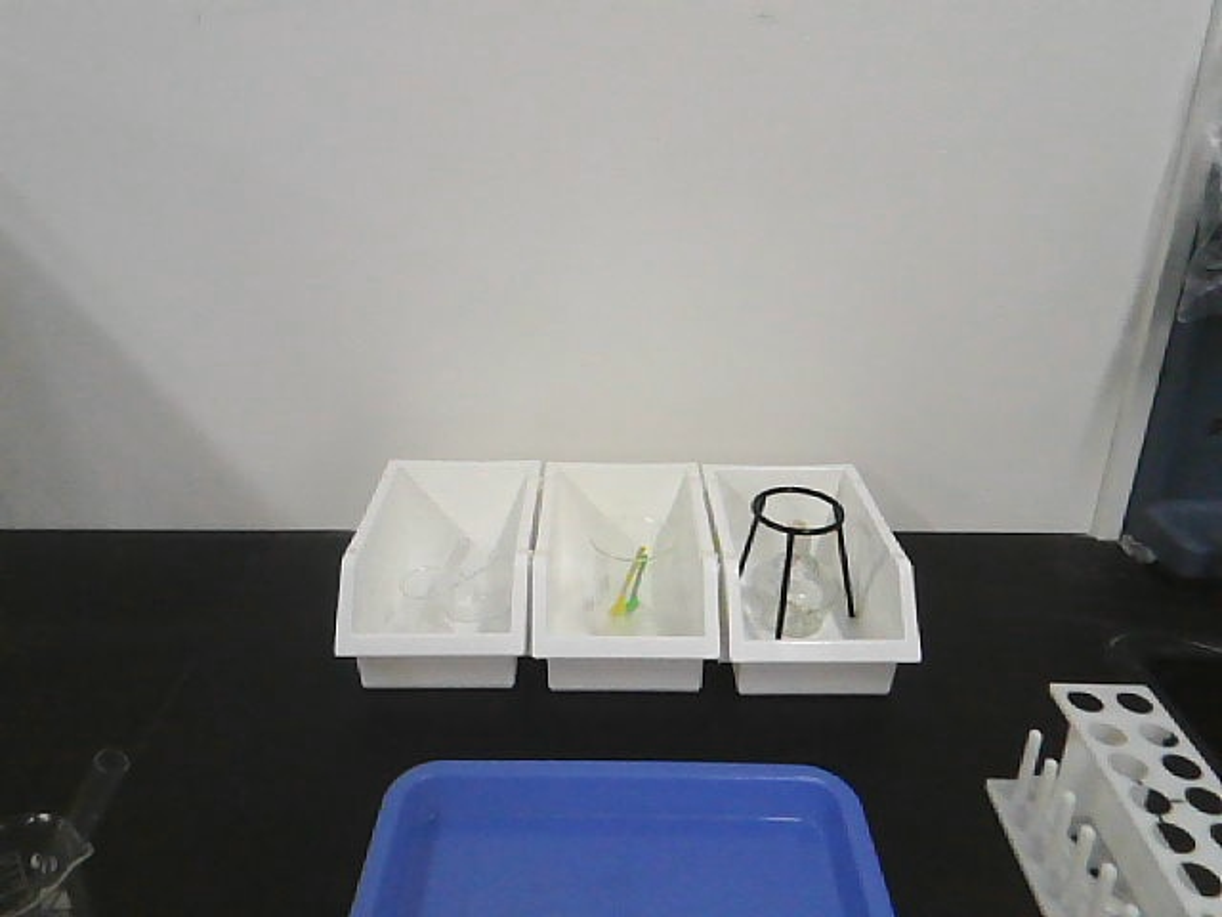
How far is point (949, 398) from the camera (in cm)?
101.4
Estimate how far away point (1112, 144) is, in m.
0.902
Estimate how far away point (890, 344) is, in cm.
98.3
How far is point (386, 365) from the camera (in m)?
0.988
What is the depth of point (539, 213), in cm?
92.7
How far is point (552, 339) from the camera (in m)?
0.981
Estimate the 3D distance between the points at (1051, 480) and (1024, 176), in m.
0.339
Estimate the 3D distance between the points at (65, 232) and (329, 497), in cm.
37.0
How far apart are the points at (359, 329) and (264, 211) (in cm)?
14.6
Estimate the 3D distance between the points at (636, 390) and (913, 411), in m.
0.301
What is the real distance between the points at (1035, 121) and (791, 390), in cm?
34.4
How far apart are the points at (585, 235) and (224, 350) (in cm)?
40.2
